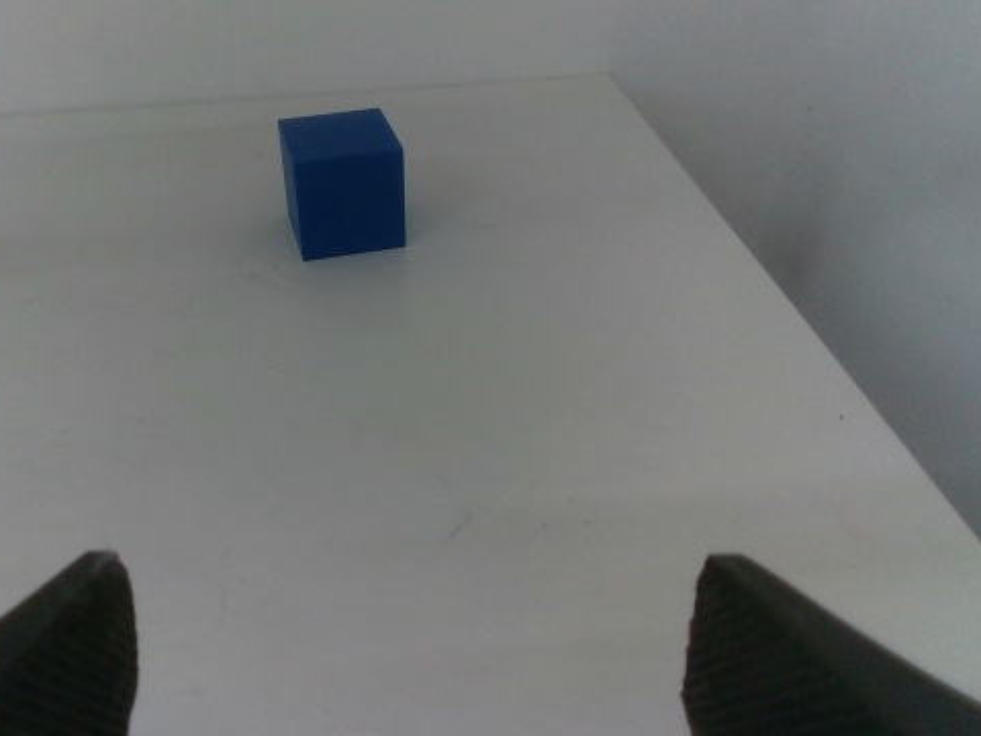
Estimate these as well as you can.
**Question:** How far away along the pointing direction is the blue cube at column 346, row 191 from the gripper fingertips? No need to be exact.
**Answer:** 13 in

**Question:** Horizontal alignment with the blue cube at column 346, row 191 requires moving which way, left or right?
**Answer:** left

